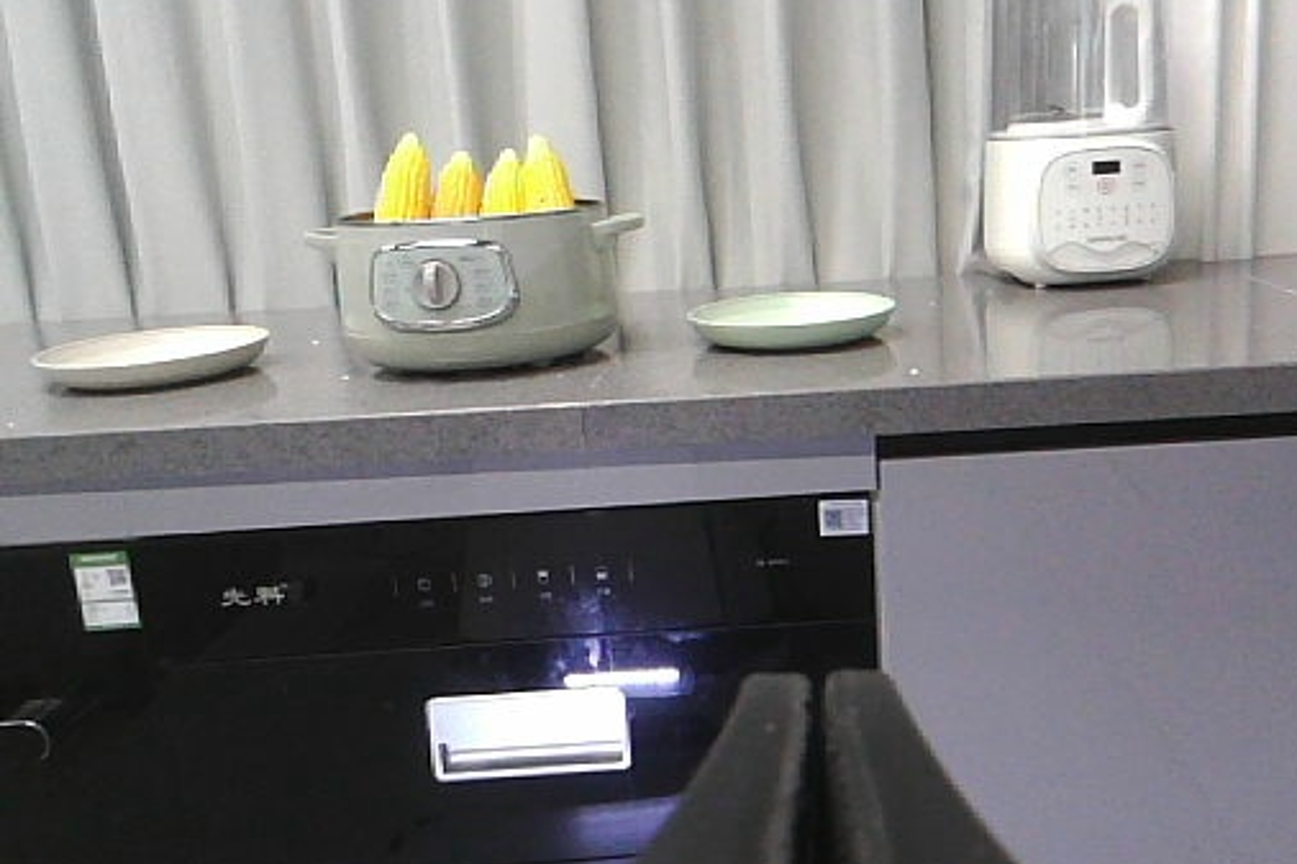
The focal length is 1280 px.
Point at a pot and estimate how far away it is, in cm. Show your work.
Position in the image: (465, 290)
Edges: (337, 296), (611, 280)
Size in the image = √((611 − 337)² + (296 − 280)²) = 274 px
True size ≈ 23.1 cm
Distance from the camera = focal length × true size / size in the image = 1280 × 23.1 / 274 = 107.9 cm
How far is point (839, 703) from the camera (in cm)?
11.0
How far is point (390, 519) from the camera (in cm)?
100.4
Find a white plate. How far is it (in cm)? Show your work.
Position in the image: (744, 329)
Edges: (693, 325), (888, 316)
Size in the image = √((888 − 693)² + (325 − 316)²) = 195 px
True size ≈ 17.4 cm
Distance from the camera = focal length × true size / size in the image = 1280 × 17.4 / 195 = 114.2 cm
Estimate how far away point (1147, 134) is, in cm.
137.5
